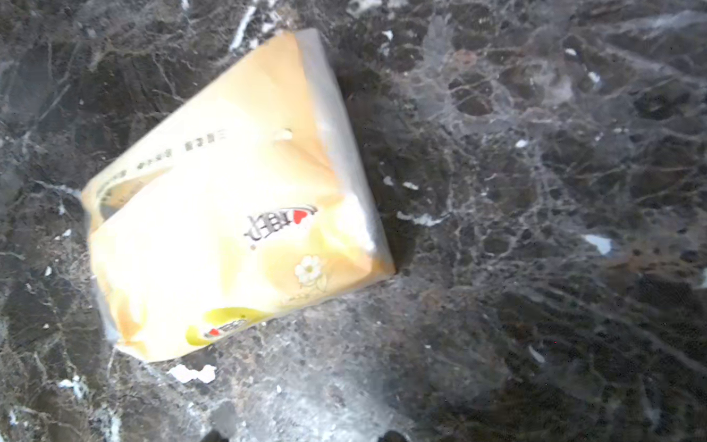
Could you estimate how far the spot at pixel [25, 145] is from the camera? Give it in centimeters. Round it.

26 centimeters

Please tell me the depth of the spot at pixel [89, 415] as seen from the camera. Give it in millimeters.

189 millimeters

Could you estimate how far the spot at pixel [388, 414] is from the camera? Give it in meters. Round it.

0.14 meters

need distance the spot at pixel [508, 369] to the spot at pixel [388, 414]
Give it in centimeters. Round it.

5 centimeters

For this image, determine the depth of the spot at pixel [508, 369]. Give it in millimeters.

134 millimeters

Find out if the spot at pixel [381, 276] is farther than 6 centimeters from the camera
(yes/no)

yes

